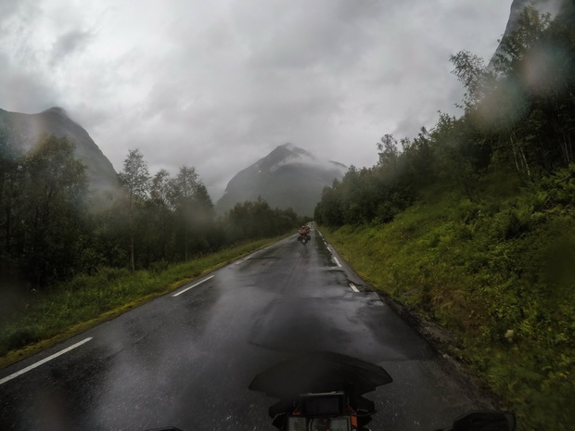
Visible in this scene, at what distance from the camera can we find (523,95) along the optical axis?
13078 mm

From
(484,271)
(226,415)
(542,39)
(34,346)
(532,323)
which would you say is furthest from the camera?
(542,39)

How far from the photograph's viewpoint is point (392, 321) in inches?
237

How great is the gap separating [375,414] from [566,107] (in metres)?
16.1

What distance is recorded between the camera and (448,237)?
11023 mm

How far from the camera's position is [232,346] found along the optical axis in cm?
500

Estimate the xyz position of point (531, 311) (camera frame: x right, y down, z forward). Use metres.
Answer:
(4.15, 1.64, 4.94)

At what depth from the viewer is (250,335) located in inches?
216

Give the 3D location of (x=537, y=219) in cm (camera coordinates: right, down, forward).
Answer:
(675, 10, 785)

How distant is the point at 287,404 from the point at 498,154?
67.4 ft

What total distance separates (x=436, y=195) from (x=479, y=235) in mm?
16717

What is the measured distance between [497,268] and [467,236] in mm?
3646

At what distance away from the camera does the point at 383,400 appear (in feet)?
10.6

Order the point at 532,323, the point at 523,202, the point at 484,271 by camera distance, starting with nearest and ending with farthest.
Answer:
the point at 532,323 → the point at 484,271 → the point at 523,202

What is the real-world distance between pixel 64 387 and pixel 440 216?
60.4ft

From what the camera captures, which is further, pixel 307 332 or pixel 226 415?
pixel 307 332

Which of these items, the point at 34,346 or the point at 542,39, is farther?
the point at 542,39

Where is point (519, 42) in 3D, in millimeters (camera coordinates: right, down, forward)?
(10394, -7759, 13008)

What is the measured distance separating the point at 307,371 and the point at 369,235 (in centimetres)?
2173

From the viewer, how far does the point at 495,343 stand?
15.0 feet

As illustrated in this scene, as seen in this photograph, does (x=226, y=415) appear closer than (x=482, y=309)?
Yes

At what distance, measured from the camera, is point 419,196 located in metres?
27.1

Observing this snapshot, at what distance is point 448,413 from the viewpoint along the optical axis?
9.73 ft
